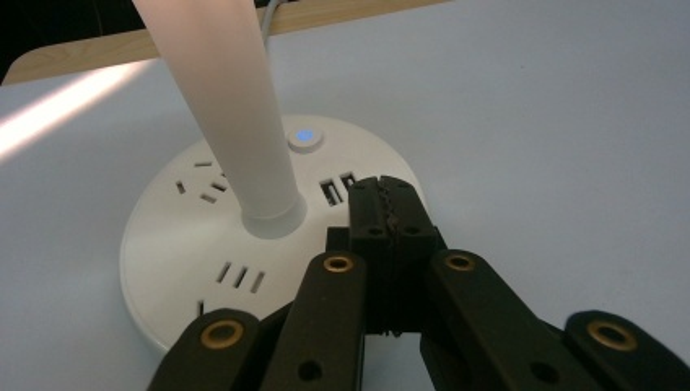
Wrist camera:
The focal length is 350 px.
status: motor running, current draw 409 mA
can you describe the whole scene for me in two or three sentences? a white object with a round, slotted base and an upright cylindrical stem stands on a pale table with a wooden edge. a black gripper with brass-coloured joints reaches in from the bottom, over part of the base. there's a blue-lit button on the base and a bright streak of light on the table to the left.
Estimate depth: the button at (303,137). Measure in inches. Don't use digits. six inches
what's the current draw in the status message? the current draw is 409 mA.
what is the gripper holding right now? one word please nothing
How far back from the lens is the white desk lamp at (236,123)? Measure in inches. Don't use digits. four inches
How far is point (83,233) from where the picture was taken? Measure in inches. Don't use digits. seven inches
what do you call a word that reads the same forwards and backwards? it's called a palindrome.
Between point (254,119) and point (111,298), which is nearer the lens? point (254,119)
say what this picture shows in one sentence it shows a black robotic gripper over the round white base of what looks like a lamp on a pale tabletop.
